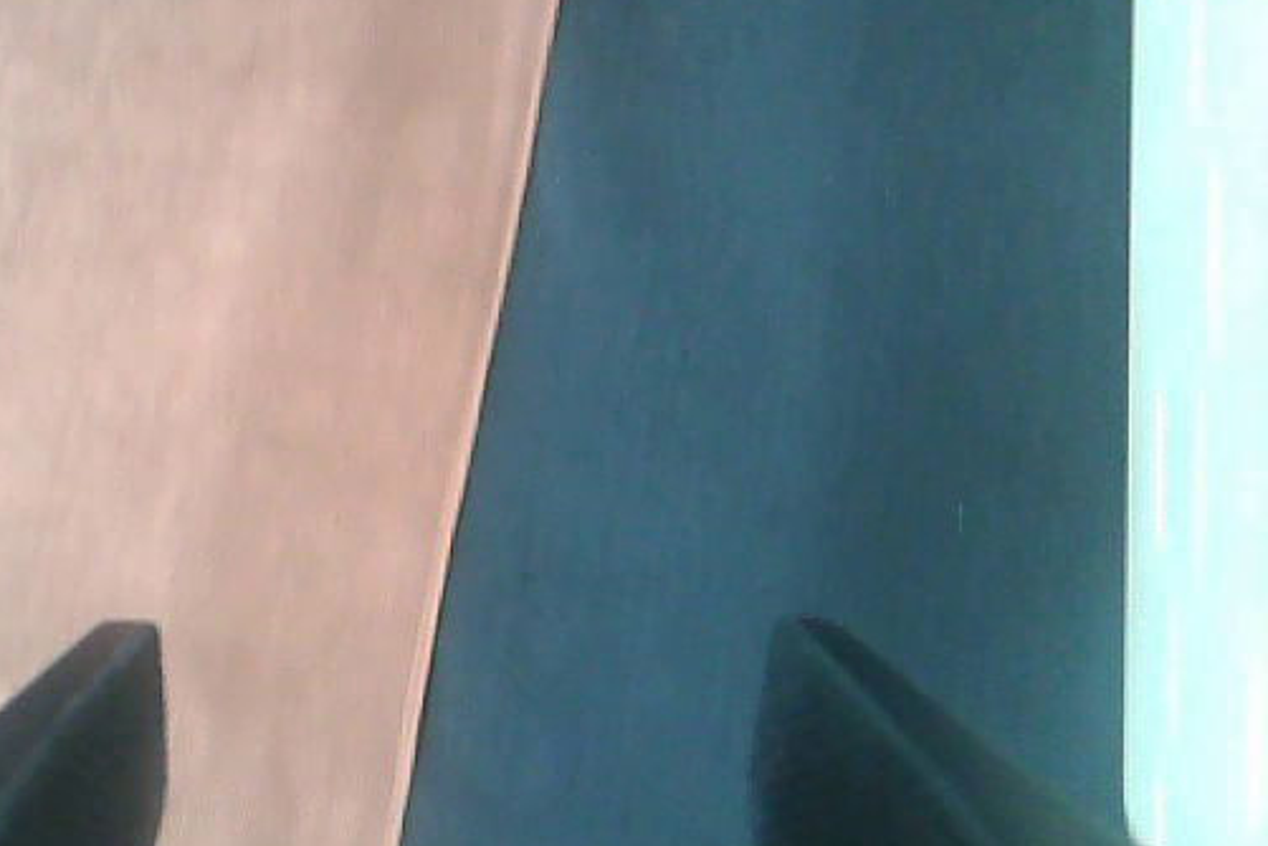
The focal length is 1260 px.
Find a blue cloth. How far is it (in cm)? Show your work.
Location: (808, 366)
Edge pixels: (480, 424), (1123, 439)
Apparent size = √((1123 − 480)² + (439 − 424)²) = 643 px
True size ≈ 17.5 cm
Depth = focal length × true size ÷ apparent size = 1260 × 17.5 ÷ 643 = 34.3 cm
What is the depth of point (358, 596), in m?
0.38
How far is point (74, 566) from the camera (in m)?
0.41
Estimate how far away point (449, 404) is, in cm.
38.3
